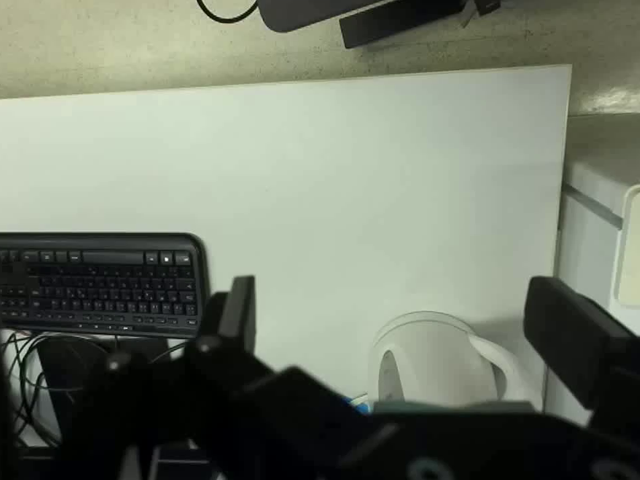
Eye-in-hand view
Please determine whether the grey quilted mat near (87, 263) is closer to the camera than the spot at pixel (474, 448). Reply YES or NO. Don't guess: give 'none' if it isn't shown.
none

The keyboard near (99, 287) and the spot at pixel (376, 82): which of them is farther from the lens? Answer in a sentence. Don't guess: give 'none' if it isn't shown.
In this photo, of the keyboard near (99, 287) and the spot at pixel (376, 82), the more distant one is the keyboard near (99, 287).

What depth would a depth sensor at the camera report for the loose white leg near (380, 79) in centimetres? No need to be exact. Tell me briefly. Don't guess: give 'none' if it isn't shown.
none

